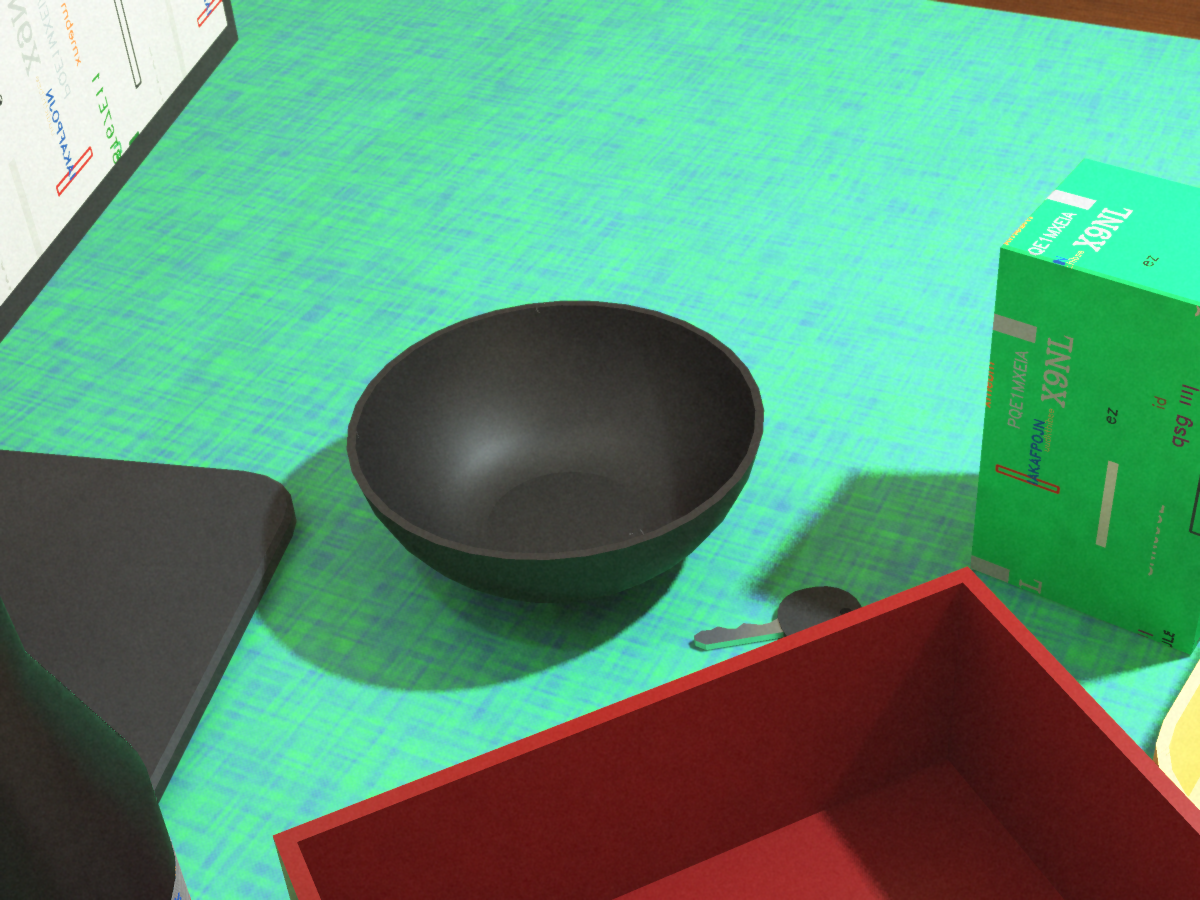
[request] Which is nearer in depth, the point at column 1178, row 335 or the bowl at column 557, row 447?
[reply] The point at column 1178, row 335, by the look of it.
[request] How far away from the viewer does the point at column 157, row 718 sit? Measure in cm.
[reply] The camera is 55.3 centimeters from the point at column 157, row 718.
[request] what depth is the point at column 449, row 834 at
Measure in cm.
[reply] About 45.2 centimeters from the camera.
[request] Let me know how far beyond the point at column 574, row 478 the point at column 108, row 227 sits along the viewing direction. Measure in cm.
[reply] The point at column 108, row 227 is farther by 16.5 centimeters.
[request] Of the point at column 89, row 222 and the point at column 241, row 341, is the latter farther from the camera? Reply YES or NO.
[reply] YES.
[request] The bowl at column 557, row 447 from the point at column 574, row 478, distance? Measure in cm.
[reply] Estimated: 1.7 centimeters.
